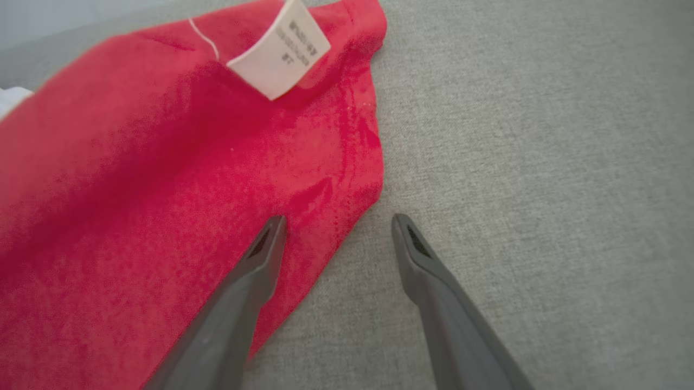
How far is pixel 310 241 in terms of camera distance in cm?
11.2

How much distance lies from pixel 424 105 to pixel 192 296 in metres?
0.14

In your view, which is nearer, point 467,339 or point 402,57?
point 467,339

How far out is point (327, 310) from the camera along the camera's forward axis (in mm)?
104

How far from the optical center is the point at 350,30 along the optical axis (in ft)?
0.47

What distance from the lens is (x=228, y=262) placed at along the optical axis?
0.11 m

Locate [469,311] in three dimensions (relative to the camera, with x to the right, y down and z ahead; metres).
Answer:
(0.030, 0.025, 0.066)

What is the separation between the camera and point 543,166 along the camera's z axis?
118 millimetres

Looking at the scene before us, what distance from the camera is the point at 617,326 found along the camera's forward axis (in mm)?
94

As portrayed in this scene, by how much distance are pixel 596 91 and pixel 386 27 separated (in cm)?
11.7

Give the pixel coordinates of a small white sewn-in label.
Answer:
(278, 51)

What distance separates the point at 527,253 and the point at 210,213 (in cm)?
13.6

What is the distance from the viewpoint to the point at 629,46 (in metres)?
0.14

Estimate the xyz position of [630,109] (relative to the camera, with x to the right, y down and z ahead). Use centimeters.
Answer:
(14.2, -5.3, 12.6)

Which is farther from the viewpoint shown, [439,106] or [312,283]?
[439,106]

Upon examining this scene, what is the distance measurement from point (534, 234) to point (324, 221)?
0.09 m

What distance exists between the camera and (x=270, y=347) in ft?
0.33

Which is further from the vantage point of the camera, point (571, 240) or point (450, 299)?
point (571, 240)
